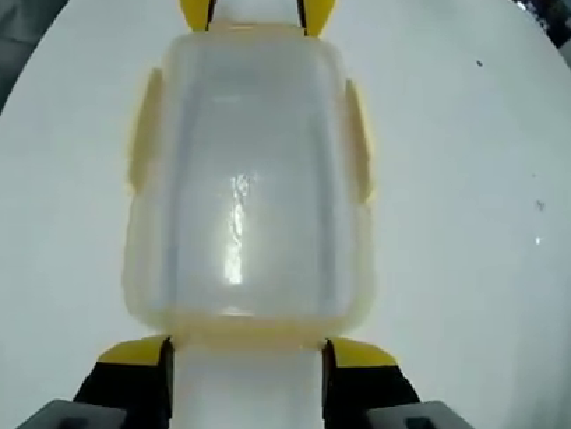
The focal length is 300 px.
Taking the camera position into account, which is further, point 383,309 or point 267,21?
point 267,21

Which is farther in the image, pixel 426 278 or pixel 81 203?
pixel 426 278

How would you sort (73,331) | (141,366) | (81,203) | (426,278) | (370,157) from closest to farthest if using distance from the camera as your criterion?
(141,366), (73,331), (81,203), (426,278), (370,157)

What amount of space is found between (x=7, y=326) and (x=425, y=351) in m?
0.32

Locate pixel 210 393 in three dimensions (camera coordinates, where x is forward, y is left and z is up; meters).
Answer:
(0.159, 0.044, -0.115)

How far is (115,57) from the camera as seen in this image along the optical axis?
224 mm

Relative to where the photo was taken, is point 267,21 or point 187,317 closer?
point 187,317

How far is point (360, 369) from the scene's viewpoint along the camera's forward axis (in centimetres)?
8.3

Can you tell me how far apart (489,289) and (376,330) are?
4.84 inches

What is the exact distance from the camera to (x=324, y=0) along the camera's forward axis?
0.474 ft

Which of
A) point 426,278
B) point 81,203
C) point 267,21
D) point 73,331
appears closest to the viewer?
point 73,331

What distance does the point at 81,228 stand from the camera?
0.17 meters

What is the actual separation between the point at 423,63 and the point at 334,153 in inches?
7.49

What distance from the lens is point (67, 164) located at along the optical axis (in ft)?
0.61

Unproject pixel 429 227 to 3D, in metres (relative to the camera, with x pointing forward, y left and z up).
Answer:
(0.219, -0.116, -0.010)

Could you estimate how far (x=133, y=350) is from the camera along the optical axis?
0.08 m

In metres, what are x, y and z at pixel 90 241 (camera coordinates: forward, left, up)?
(0.174, 0.136, -0.019)

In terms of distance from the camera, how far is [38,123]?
193mm

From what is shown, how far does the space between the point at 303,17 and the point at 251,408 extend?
25.0cm

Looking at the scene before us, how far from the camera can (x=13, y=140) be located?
0.18 m

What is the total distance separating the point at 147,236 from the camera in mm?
178

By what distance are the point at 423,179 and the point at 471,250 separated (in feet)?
0.25

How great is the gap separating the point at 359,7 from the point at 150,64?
10.45 inches
